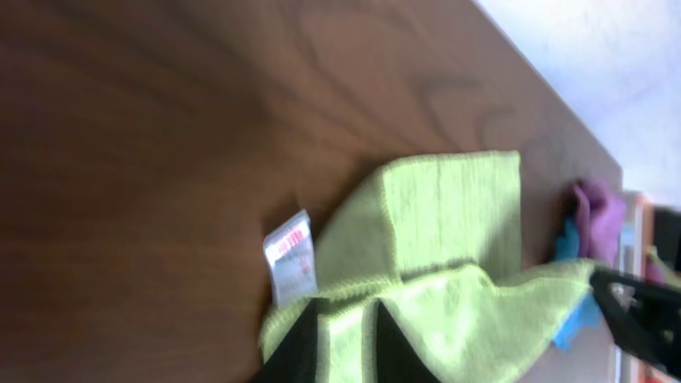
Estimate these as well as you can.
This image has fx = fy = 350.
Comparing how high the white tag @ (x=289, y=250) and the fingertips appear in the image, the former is higher.
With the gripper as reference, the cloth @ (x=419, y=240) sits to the right.
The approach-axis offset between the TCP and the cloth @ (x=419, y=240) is 128mm.
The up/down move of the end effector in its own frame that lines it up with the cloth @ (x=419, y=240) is 62mm down.
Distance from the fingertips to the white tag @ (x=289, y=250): 72mm.
